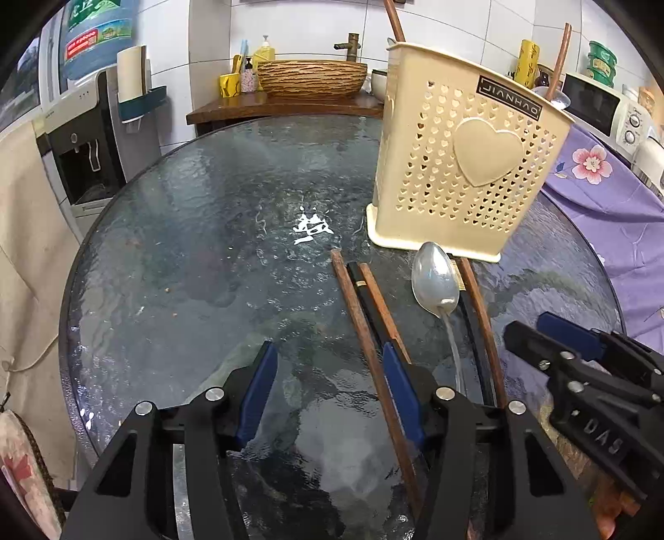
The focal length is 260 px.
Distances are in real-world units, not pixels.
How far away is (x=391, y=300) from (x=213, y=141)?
1.342ft

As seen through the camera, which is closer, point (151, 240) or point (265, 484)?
point (265, 484)

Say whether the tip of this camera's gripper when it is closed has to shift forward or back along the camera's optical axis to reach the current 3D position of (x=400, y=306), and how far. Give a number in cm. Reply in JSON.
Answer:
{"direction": "forward", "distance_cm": 3.7}

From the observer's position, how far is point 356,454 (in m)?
0.105

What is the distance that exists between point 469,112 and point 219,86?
107.5cm

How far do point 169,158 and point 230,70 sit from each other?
855mm

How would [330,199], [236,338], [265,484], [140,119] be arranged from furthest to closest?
[140,119] → [330,199] → [236,338] → [265,484]

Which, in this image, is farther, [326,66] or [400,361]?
[326,66]

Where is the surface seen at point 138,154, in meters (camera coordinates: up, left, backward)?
(0.408, 0.630, -0.579)

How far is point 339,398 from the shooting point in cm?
12.5

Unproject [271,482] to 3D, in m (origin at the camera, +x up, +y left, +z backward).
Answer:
(-0.098, 0.029, -0.092)

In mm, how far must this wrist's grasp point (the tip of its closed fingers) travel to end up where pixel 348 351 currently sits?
18

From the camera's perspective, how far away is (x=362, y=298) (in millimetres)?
164

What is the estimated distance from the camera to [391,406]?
123 mm

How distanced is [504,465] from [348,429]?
0.275ft

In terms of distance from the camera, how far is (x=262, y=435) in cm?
10.9

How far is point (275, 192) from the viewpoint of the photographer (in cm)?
25.3

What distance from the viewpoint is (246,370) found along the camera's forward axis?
3.56 inches

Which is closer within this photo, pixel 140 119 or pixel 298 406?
pixel 298 406

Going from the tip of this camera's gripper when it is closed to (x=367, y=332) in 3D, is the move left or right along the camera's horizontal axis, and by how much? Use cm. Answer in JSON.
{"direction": "right", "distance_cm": 2.2}

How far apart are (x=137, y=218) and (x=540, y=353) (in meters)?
0.361

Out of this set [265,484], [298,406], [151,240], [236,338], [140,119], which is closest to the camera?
[265,484]

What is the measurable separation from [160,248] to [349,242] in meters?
0.167

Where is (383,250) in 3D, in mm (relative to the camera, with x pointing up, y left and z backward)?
(23, -42, -203)

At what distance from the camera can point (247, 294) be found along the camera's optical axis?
165 millimetres

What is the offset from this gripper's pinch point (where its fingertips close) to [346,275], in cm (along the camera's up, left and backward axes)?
(3.7, -1.1, -4.6)

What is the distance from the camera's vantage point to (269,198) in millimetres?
245
